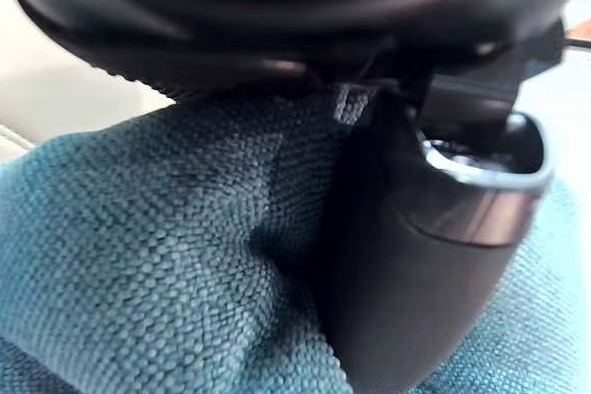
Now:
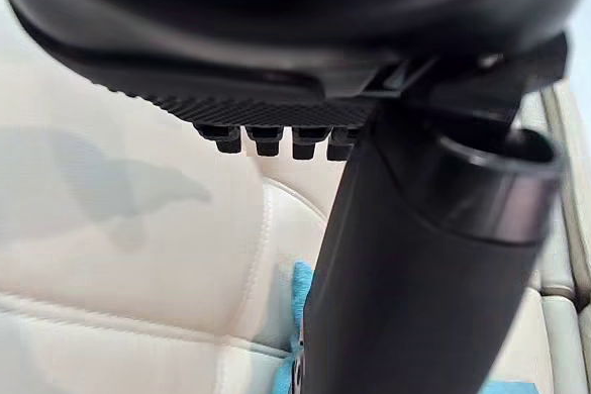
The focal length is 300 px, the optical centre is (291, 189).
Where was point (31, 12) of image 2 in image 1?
on the gripper
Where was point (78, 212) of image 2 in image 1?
[71, 94]
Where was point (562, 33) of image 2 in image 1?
on the gripper
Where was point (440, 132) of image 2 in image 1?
on the gripper
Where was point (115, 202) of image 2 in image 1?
[92, 94]
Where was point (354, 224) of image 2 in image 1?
on the gripper
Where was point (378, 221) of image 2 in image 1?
on the gripper
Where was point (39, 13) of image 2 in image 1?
on the gripper
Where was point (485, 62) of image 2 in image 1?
on the gripper
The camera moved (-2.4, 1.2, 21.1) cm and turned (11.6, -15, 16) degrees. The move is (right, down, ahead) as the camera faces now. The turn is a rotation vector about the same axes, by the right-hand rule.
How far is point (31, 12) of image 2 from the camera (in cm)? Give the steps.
In image 1: it moves with the camera, so can't triangulate
Depth by eye ≈ 4.7 cm
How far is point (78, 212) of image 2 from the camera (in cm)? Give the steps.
In image 1: (71, 94)
Lens distortion: small
With the camera's turn undone = (71, 94) rotated by (-11.6, 15, -16) degrees = (170, 209)
Disparity in x = 170 - 78 = 92 px
Pixels from centre = 170 - 291 = -121 px
Depth = (focal length · move right - pixels from centre · move ahead) / disparity = (300 · (-2.4) - (-121) · 21.1) / 92 = (-720 - (-2553.1)) / 92 = 1833.1 / 92 = 19.9 cm
